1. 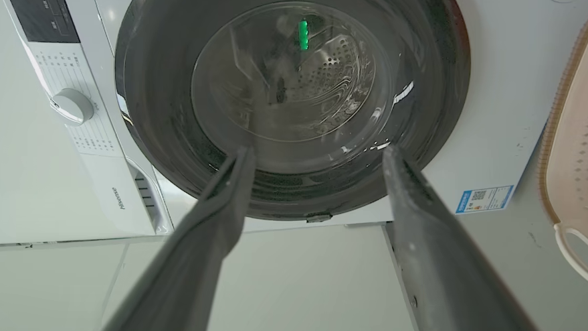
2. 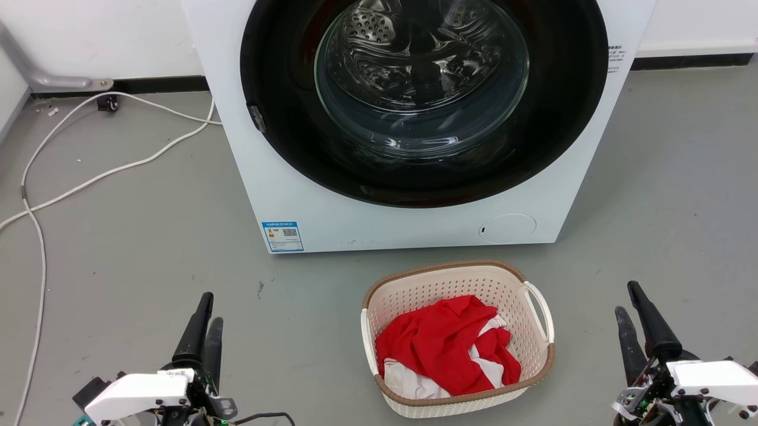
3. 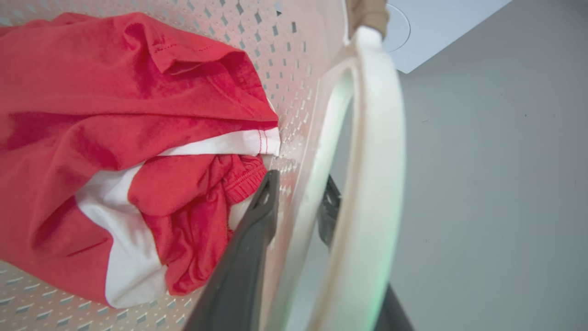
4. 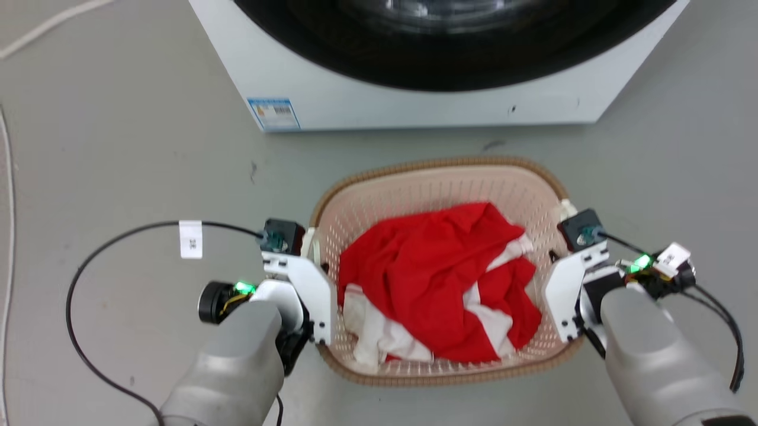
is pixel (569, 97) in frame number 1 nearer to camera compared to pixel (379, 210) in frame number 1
yes
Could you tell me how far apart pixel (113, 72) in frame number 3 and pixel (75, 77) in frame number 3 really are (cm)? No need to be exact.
2 centimetres
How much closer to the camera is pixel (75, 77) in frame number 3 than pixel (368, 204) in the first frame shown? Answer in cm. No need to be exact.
48 centimetres
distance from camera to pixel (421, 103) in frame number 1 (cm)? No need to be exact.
50 centimetres
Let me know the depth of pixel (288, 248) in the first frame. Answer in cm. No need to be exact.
161 centimetres
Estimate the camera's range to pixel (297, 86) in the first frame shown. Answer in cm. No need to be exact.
54 centimetres
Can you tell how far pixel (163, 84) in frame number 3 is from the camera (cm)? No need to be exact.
17 centimetres
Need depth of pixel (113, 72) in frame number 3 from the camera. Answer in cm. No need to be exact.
16 centimetres
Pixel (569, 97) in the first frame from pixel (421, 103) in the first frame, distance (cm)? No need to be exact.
19 centimetres
